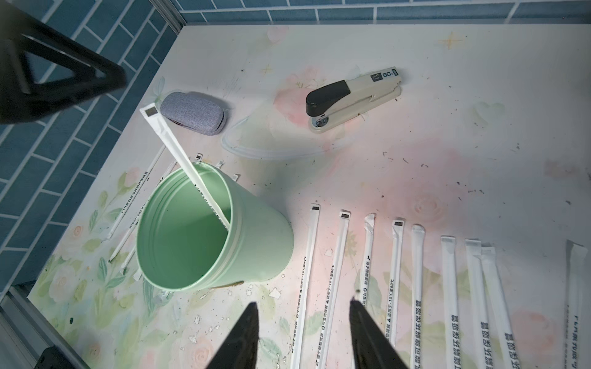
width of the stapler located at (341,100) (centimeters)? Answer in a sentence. The stapler located at (341,100) is approximately 5.9 centimeters in width.
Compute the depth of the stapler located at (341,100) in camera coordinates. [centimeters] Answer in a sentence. Relative to the camera, the stapler located at (341,100) sits at a depth of 31.3 centimeters.
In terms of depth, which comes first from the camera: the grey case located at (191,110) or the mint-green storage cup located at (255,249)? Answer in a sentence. Between the grey case located at (191,110) and the mint-green storage cup located at (255,249), the one more in the foreground is the mint-green storage cup.
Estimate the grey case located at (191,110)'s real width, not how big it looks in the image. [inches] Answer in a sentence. The grey case located at (191,110) measures 2.7 inches across.
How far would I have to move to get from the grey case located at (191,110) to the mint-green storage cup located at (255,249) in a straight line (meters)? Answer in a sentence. The segment joining the grey case located at (191,110) and the mint-green storage cup located at (255,249) has a length of 0.332 meters.
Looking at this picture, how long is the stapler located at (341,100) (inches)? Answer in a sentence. The estimated length of the stapler located at (341,100) is 5.7 inches.
